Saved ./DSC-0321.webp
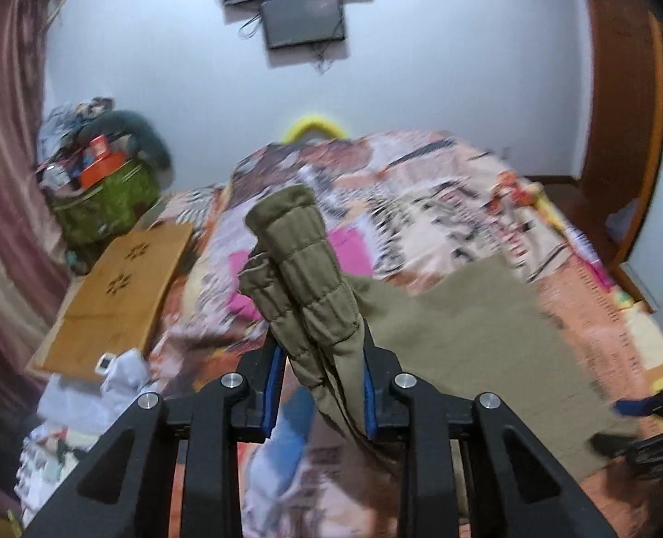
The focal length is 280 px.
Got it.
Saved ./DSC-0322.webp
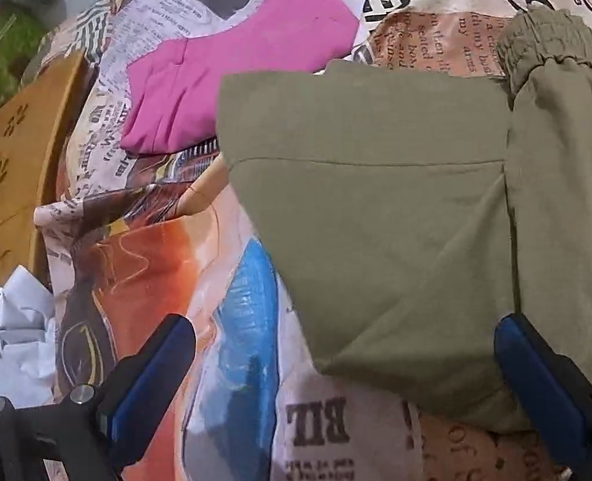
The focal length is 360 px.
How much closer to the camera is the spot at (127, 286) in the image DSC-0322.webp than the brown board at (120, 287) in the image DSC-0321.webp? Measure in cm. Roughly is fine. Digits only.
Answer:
29
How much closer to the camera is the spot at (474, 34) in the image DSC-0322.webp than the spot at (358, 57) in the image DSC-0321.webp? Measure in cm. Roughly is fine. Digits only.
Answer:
94
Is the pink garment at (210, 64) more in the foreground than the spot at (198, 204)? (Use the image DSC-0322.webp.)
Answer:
No
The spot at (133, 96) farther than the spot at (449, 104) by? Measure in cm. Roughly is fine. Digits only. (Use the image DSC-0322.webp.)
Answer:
20
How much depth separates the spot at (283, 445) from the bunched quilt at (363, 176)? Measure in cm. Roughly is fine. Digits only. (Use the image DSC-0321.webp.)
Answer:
46
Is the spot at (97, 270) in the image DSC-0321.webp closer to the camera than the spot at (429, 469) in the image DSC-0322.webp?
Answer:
No
